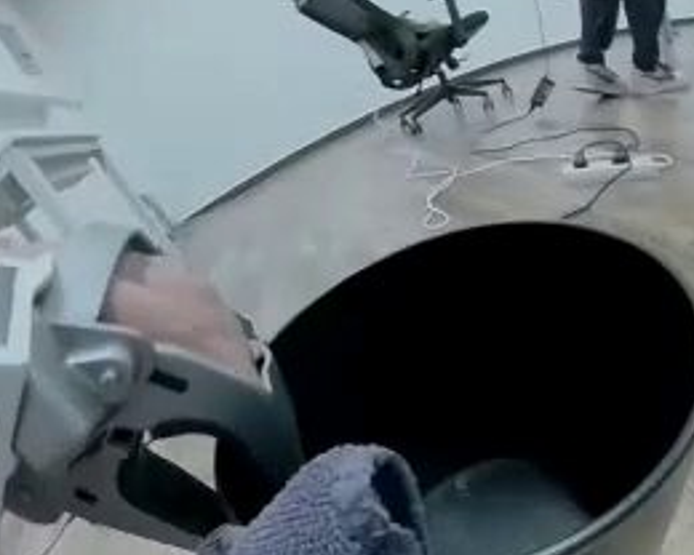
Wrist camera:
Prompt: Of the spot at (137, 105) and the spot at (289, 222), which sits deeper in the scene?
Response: spot at (137, 105)

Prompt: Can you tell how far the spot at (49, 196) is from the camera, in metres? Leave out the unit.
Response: 1.09

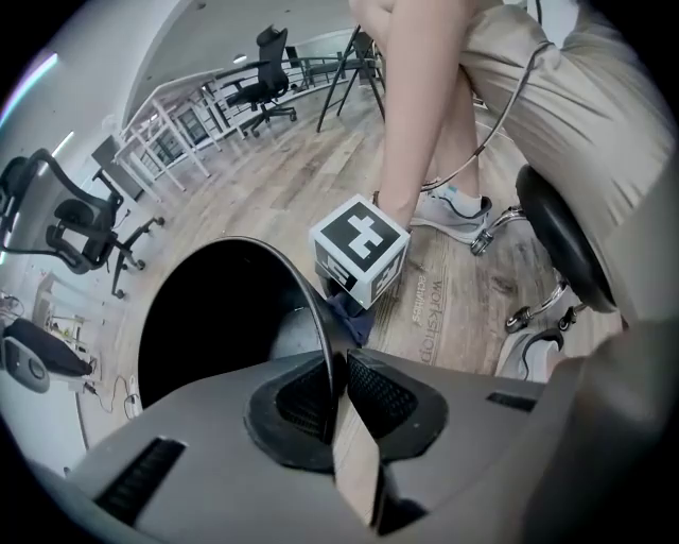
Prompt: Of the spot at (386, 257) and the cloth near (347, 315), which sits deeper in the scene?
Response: cloth near (347, 315)

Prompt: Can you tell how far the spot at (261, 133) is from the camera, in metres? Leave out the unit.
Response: 1.21

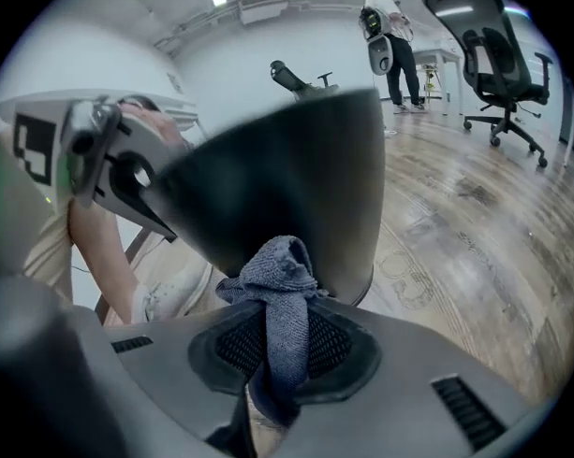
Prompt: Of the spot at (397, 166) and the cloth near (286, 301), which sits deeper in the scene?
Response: spot at (397, 166)

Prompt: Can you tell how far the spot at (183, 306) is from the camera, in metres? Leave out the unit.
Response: 0.28

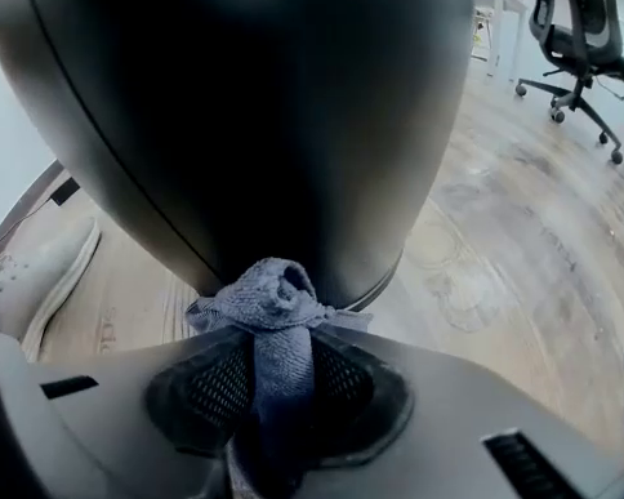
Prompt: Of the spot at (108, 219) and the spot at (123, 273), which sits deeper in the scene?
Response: spot at (108, 219)

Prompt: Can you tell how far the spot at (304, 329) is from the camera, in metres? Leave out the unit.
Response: 0.09

